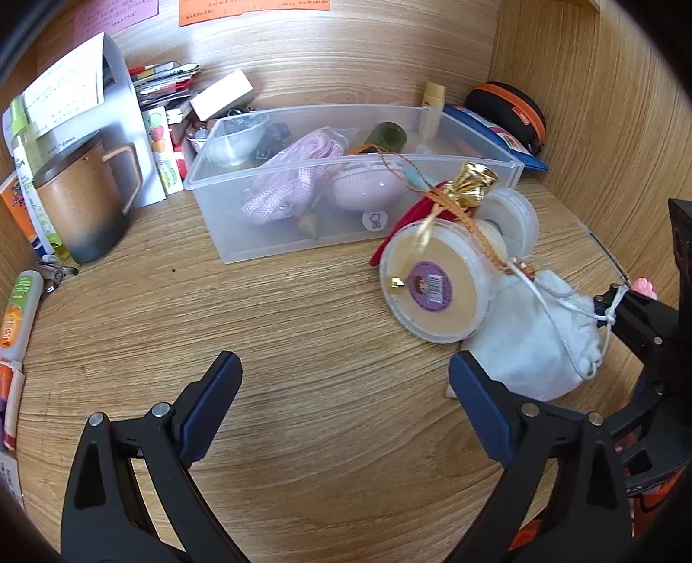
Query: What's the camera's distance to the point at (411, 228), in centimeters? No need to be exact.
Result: 13 centimeters
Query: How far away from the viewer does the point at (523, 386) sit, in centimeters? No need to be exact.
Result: 12 centimeters
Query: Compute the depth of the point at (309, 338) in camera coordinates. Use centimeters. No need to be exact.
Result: 16 centimeters
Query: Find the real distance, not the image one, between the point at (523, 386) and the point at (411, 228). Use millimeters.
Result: 110 millimeters
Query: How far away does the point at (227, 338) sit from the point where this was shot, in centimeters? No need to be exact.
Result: 15 centimeters
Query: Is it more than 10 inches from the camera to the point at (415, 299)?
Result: no
